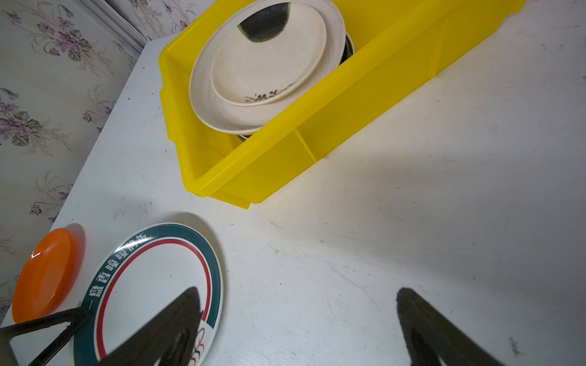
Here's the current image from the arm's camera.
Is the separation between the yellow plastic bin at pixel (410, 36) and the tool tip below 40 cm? yes
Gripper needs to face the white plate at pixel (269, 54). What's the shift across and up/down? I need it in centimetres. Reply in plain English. The horizontal and vertical correction to target the white plate at pixel (269, 54) is 3.2 cm to the left and 10.6 cm up.
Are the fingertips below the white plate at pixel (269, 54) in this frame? Yes.
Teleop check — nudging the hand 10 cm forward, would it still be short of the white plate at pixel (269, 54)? yes
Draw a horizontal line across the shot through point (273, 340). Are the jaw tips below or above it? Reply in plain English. The jaw tips appear above point (273, 340) in the shot.
